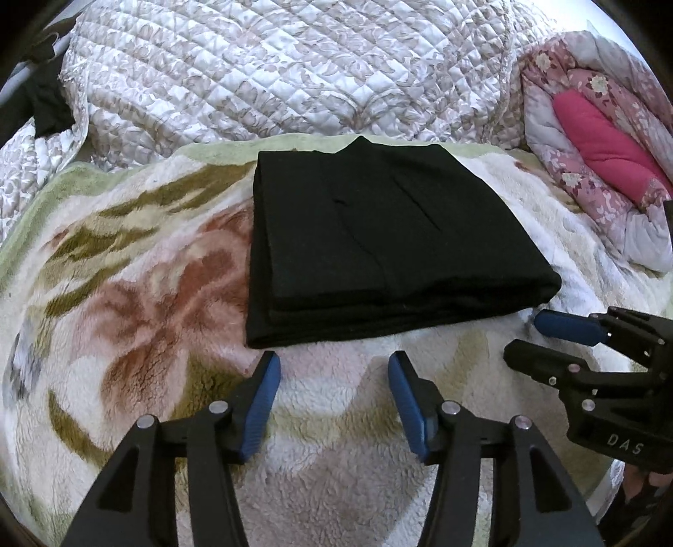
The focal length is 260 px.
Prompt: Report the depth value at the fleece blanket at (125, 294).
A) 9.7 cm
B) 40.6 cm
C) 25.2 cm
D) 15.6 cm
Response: D) 15.6 cm

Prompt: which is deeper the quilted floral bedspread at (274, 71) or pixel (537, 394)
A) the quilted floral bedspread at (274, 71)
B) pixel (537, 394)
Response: A) the quilted floral bedspread at (274, 71)

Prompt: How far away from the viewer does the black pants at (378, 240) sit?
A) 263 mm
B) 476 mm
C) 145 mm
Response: C) 145 mm

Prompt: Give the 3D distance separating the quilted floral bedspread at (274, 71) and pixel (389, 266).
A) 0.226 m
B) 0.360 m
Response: B) 0.360 m

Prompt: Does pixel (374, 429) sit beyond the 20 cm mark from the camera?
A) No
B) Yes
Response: A) No

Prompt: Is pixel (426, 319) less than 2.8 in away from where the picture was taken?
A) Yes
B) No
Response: B) No

